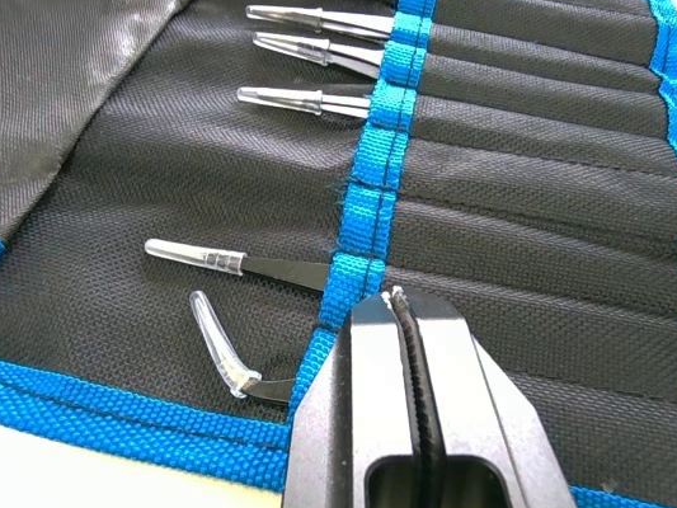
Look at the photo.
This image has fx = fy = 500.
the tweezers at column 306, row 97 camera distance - 14.6 cm
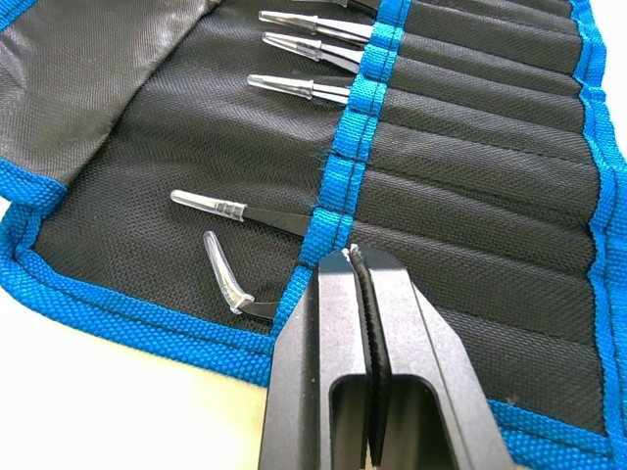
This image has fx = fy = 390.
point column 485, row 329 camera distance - 10.5 cm
